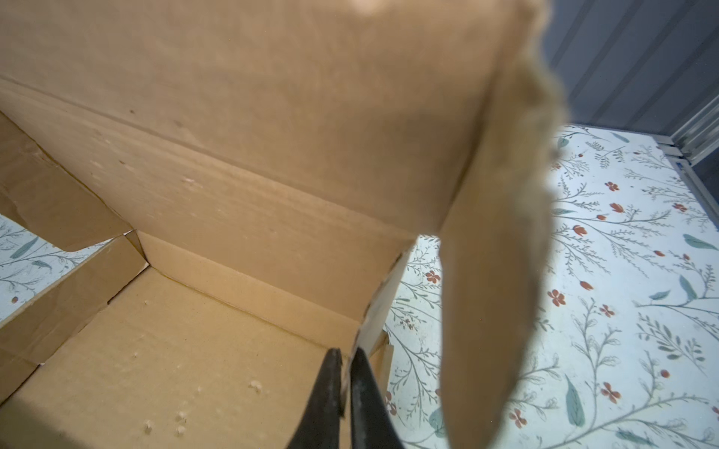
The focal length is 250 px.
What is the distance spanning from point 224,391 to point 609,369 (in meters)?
0.340

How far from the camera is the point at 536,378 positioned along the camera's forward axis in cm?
22.5

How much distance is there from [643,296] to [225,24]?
41.4cm

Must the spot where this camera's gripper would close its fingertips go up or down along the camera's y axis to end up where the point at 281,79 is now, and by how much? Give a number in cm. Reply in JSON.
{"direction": "up", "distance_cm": 7.7}

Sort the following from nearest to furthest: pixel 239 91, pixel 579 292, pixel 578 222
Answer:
pixel 239 91 < pixel 579 292 < pixel 578 222

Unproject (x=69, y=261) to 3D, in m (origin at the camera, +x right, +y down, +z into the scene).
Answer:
(-0.332, 0.049, 0.302)

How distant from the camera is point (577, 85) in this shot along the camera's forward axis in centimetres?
43.0

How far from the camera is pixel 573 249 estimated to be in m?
0.299

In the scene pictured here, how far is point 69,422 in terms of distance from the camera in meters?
0.193

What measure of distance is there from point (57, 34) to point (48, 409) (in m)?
0.279

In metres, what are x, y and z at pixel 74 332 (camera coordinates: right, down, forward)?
(-0.239, 0.094, 0.222)

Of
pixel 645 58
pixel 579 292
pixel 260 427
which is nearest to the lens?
pixel 260 427

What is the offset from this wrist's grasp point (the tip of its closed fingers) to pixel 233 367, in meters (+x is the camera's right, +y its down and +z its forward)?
(-0.095, 0.070, 0.122)

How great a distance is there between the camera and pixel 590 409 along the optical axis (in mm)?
211

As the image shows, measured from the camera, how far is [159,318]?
234 millimetres

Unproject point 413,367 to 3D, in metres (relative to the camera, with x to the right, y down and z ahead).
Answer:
(0.062, 0.128, 0.231)

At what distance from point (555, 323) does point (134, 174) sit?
354 millimetres

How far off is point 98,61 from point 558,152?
521mm

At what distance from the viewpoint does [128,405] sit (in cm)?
19.9

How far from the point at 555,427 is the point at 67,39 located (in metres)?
0.344

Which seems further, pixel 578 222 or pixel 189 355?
pixel 578 222

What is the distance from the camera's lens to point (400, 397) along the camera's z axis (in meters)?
0.219

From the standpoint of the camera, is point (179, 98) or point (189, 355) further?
point (189, 355)

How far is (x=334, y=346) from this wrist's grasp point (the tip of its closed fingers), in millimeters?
125

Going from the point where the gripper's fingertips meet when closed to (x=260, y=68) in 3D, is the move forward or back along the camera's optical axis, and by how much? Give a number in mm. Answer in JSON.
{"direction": "back", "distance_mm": 44}

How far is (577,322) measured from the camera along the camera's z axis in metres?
0.251

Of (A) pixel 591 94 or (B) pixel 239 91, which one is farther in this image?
(A) pixel 591 94
